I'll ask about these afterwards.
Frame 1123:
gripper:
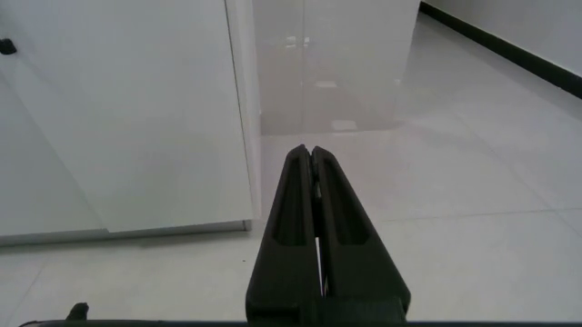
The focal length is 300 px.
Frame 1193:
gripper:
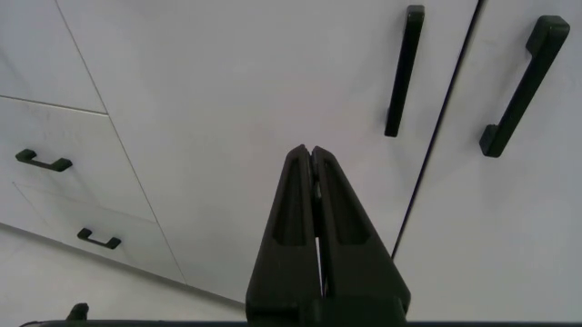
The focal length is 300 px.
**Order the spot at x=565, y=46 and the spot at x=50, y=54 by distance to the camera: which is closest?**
spot at x=565, y=46

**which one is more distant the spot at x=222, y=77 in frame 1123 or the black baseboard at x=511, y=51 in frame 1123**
black baseboard at x=511, y=51 in frame 1123

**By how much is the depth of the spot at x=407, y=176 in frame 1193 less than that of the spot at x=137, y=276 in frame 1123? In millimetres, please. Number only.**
492

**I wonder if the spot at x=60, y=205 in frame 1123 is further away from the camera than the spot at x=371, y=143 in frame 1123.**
No.

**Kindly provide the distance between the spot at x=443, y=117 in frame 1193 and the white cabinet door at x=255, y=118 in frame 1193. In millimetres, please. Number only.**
161

